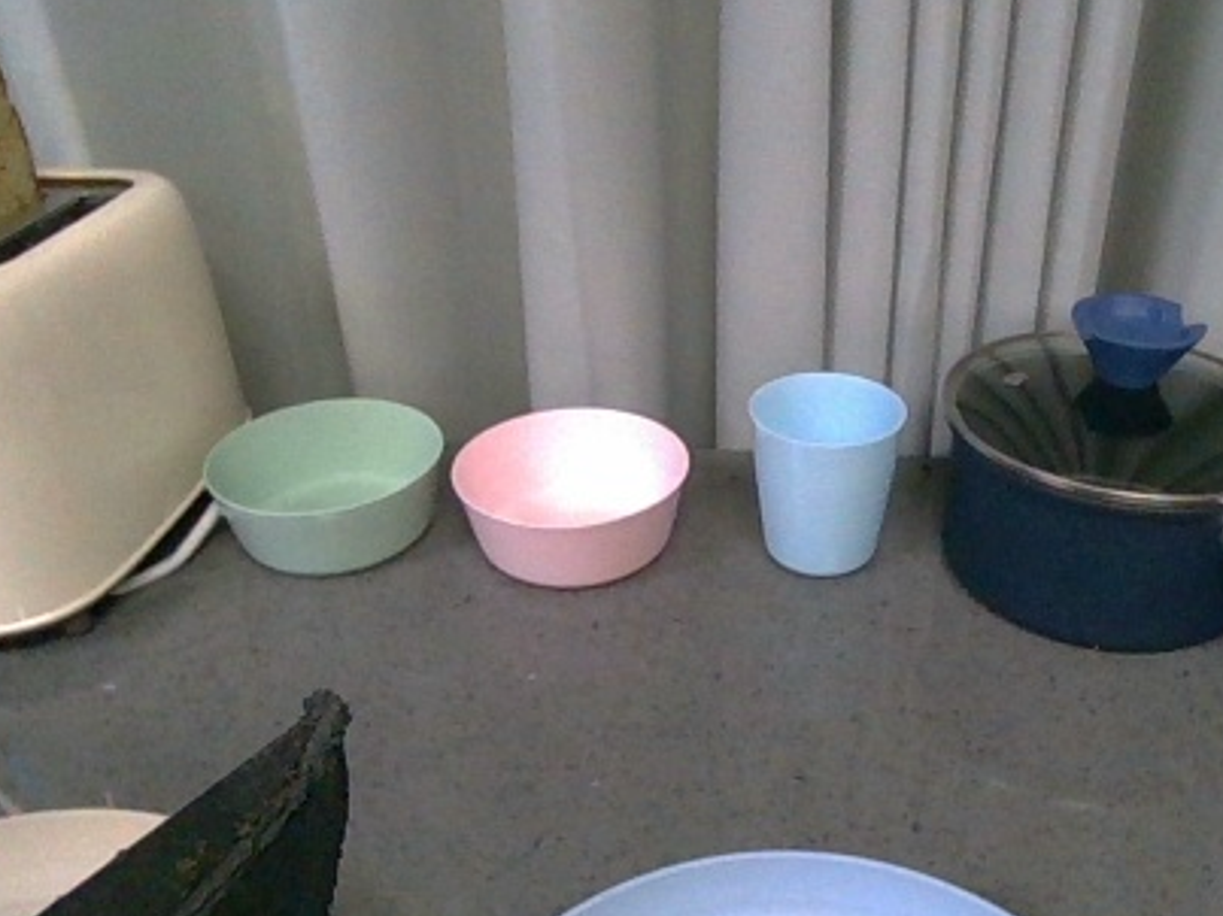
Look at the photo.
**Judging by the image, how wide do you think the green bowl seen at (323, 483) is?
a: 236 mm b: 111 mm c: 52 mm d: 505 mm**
b

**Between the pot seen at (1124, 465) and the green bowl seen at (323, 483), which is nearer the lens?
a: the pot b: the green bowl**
a

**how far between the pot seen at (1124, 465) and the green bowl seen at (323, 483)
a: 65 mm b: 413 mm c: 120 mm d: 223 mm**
b

